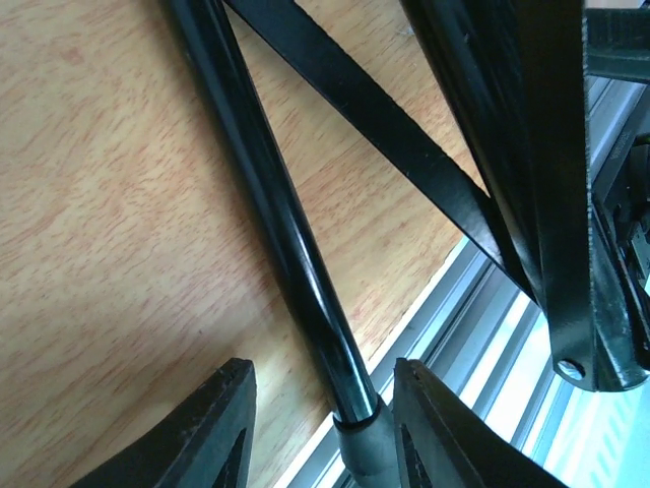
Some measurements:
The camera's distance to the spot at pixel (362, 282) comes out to 5 in.
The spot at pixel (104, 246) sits 3 in from the camera.
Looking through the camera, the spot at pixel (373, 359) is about 5 in away.
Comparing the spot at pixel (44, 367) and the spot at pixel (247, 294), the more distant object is the spot at pixel (247, 294).
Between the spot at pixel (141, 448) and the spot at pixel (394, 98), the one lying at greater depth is the spot at pixel (394, 98).
